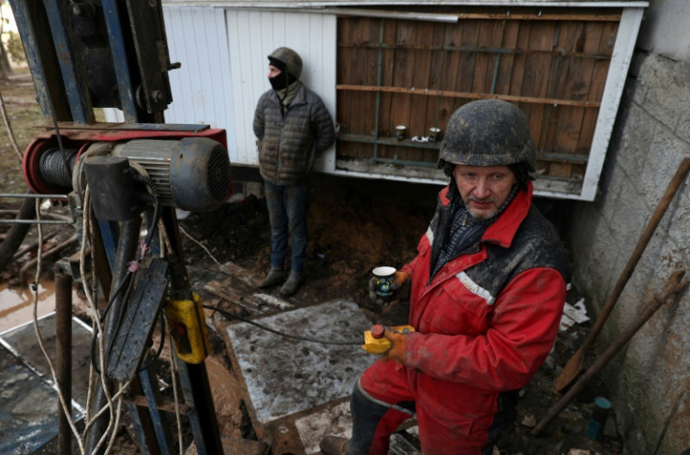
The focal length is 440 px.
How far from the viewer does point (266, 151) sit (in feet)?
15.7

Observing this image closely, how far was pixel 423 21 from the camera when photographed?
4414 millimetres

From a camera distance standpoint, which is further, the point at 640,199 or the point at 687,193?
the point at 640,199

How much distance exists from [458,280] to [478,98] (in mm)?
2994

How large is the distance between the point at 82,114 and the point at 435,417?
213 cm

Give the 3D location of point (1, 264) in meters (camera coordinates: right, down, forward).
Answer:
(-1.87, 0.20, 2.39)

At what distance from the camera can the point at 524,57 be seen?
14.1ft

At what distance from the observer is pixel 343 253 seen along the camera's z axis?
5727 millimetres

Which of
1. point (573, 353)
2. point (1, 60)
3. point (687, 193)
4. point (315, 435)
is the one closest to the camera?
point (687, 193)

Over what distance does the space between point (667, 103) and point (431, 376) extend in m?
2.81

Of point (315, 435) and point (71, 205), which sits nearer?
point (71, 205)

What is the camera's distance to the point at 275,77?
4.57 meters

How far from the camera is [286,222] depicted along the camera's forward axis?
17.0ft

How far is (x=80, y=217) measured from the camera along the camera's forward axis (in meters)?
1.71

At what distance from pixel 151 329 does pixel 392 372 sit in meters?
1.46

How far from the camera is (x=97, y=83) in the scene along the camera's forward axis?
1758 millimetres

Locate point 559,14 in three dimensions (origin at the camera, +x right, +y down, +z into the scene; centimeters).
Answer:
(196, -195, 402)

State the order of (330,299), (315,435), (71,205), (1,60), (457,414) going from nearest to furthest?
(71,205) < (457,414) < (315,435) < (330,299) < (1,60)

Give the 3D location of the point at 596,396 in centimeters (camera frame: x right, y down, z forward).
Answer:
(207, 139, 360)

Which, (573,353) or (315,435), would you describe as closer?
(315,435)

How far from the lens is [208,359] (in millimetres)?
4020

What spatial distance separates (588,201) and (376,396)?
143 inches

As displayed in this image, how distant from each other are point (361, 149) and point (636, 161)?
9.02ft
